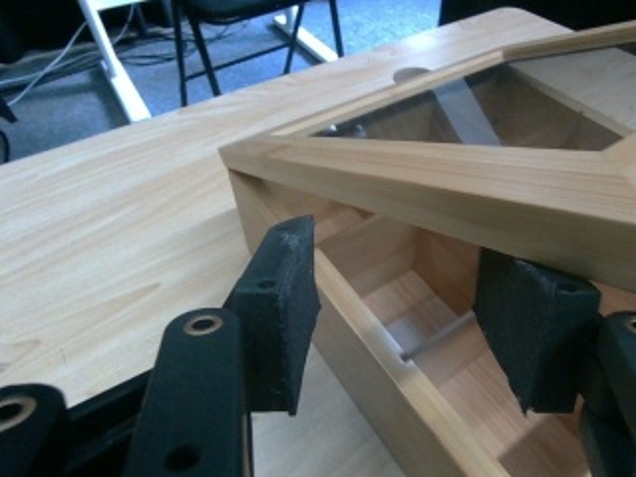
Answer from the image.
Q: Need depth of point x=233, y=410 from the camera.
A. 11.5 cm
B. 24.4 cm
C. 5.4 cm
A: C
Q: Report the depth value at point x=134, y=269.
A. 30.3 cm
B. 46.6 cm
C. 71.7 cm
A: A
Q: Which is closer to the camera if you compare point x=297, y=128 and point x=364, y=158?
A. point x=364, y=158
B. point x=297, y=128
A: A
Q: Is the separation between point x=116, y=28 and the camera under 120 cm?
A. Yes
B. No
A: B
